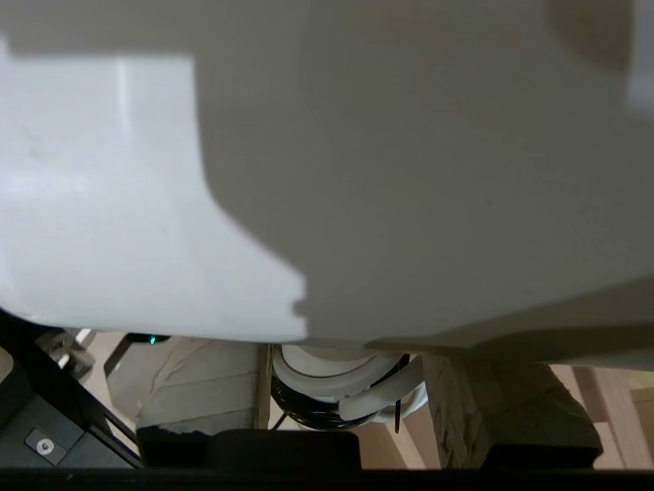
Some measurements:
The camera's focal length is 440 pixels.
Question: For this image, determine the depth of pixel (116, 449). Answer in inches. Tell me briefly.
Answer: The distance between the lens and pixel (116, 449) is 12.1 inches.

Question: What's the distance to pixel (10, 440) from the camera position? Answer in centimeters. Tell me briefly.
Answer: From the lens, pixel (10, 440) is about 28.6 centimeters away.

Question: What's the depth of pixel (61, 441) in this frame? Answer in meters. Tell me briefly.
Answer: The estimated depth of pixel (61, 441) from the camera is 0.295 meters.

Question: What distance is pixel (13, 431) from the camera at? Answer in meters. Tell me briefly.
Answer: Pixel (13, 431) has a depth from the camera of 0.286 meters.

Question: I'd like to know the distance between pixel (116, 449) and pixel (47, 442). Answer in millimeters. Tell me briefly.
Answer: Pixel (47, 442) lies at a distance from pixel (116, 449) of about 45 millimeters.

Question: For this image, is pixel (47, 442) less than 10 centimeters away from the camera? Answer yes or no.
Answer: no

